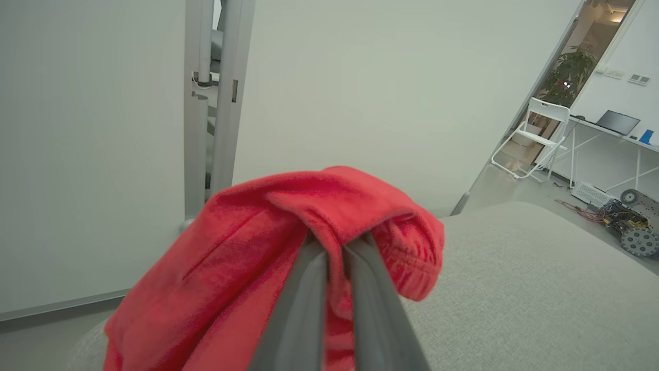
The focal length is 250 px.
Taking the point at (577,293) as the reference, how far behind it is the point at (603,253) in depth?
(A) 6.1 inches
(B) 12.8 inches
(A)
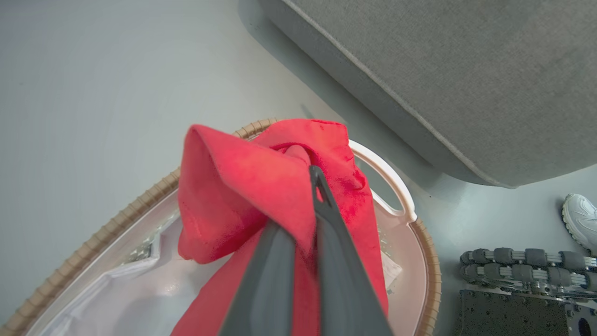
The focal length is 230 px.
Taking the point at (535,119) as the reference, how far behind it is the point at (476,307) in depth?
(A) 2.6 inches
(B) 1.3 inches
(A)
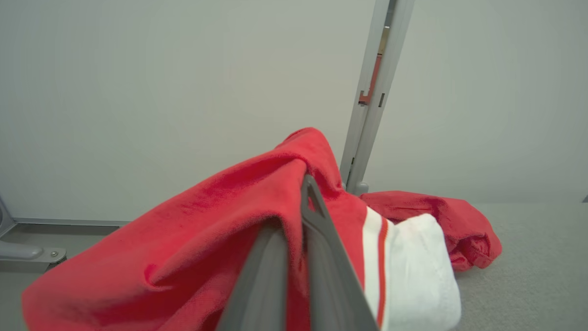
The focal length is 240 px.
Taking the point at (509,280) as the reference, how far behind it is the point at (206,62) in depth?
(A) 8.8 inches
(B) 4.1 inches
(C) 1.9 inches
(A)
